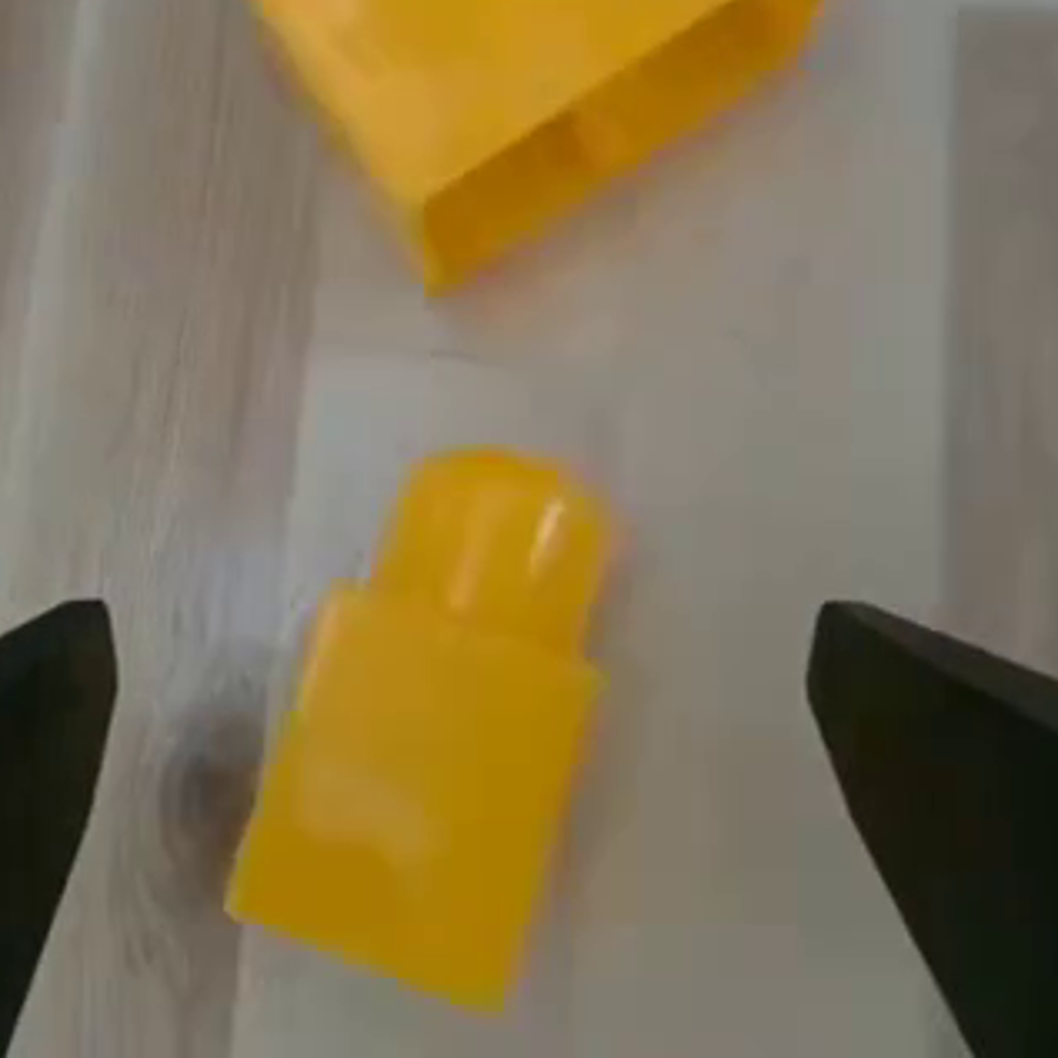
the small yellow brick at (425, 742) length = 6 cm
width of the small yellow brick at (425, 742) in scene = 3 cm
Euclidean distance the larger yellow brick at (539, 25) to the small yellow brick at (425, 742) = 8 cm
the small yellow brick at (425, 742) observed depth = 12 cm
